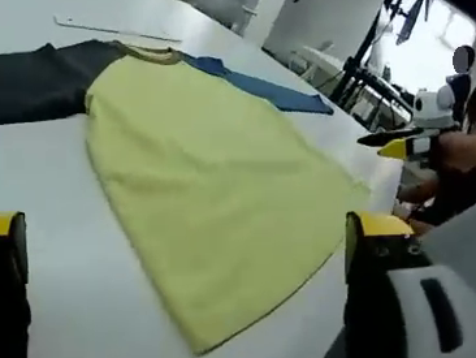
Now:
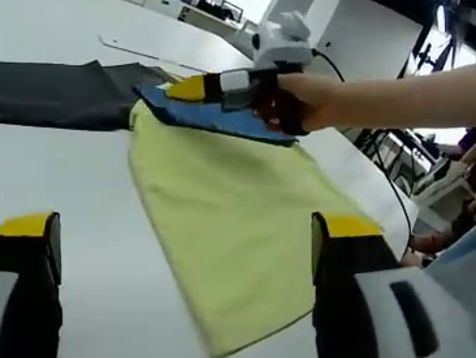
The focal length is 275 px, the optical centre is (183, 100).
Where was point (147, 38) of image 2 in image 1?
[106, 12]
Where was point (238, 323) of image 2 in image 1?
[219, 313]
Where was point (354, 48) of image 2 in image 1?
[323, 4]
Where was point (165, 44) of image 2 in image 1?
[125, 16]
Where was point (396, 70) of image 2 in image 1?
[367, 24]
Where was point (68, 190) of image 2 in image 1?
[26, 188]
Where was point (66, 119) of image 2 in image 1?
[19, 112]
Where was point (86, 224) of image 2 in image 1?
[46, 225]
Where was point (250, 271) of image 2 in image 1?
[227, 254]
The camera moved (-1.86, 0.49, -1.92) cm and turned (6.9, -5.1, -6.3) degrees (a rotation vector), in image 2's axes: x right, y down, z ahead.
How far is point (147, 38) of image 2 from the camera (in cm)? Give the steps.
Same point in image 1: (106, 12)
Lens distortion: too large to triangulate
Depth by eye ≈ 67.1 cm
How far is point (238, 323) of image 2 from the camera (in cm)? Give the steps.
Same point in image 1: (219, 313)
Lens distortion: too large to triangulate
Depth by eye ≈ 13.7 cm
